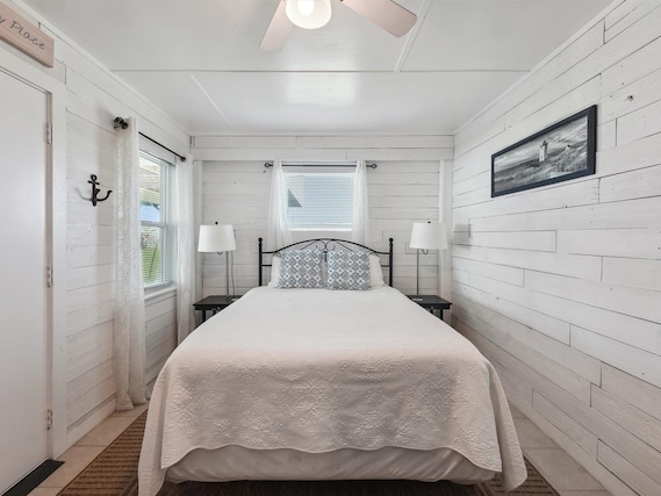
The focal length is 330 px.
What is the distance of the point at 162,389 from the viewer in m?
1.50

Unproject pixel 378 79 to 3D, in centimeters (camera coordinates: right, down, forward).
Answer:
(34, -123, 241)

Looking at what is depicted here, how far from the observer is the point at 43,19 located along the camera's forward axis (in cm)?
174

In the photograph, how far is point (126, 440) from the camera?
202 centimetres

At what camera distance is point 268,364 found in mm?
1515

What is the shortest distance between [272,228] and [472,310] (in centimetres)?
222

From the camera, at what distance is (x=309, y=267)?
333 cm

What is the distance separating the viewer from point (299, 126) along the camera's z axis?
340 centimetres

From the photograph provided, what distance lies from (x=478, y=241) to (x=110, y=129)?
3.13 m

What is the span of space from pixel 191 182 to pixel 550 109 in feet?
10.2

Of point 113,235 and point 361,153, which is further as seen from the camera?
point 361,153

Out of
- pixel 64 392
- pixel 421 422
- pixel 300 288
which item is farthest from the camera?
pixel 300 288

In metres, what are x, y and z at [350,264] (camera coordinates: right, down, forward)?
(0.19, 0.16, 3.31)

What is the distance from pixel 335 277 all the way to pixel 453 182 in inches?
67.2

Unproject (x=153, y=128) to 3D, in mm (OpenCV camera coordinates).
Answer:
(-1555, -1053, 2875)

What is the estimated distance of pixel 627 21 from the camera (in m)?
1.58

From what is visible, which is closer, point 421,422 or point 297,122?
point 421,422

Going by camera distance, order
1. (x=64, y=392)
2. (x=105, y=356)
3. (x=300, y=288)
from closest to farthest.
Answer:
(x=64, y=392)
(x=105, y=356)
(x=300, y=288)

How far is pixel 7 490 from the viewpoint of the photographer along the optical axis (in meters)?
1.56

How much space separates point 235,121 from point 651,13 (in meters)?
2.97

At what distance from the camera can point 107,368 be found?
2.28 meters

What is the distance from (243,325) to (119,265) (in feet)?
3.71

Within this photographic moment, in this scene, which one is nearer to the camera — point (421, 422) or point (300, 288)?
point (421, 422)
